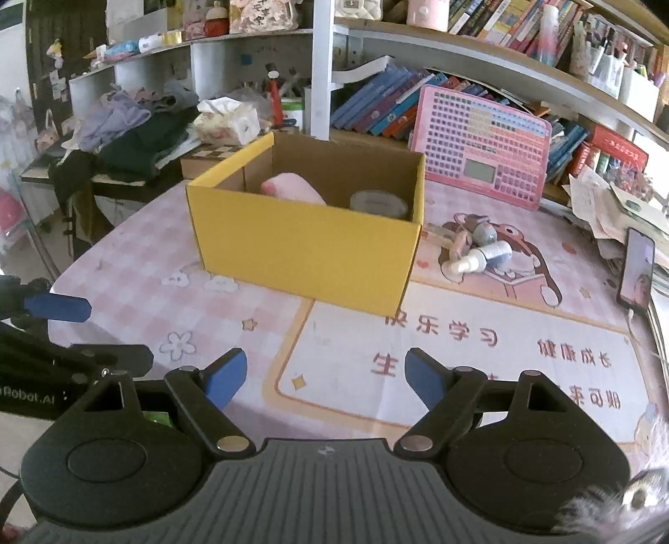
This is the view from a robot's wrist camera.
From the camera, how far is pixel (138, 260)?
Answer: 38.9 centimetres
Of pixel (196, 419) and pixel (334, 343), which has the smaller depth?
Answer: pixel (196, 419)
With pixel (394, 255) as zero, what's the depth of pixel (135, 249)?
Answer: 12.9 centimetres
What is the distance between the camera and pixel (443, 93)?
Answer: 56.3 centimetres
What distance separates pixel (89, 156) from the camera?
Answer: 59.5 centimetres
